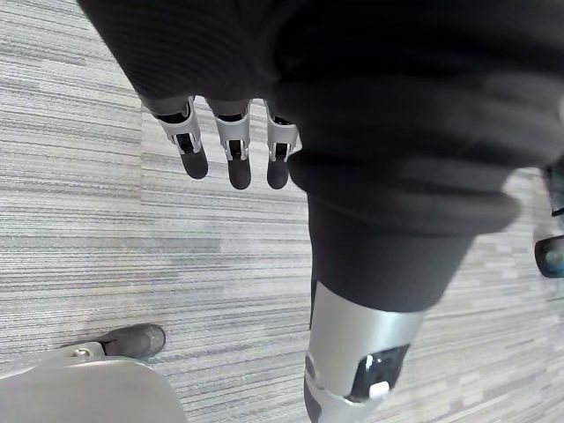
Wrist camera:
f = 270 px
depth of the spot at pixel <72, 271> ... 47.1cm.
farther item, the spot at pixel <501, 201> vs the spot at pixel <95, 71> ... The spot at pixel <95, 71>.
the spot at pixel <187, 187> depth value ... 57.1cm.
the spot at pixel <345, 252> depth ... 6.9cm.
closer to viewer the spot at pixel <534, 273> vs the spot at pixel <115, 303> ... The spot at pixel <115, 303>.
